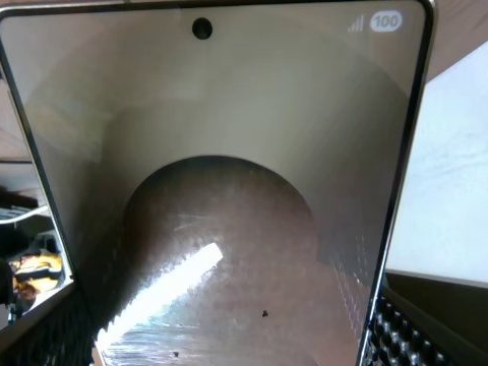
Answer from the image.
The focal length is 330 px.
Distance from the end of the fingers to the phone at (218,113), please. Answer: About 55 millimetres
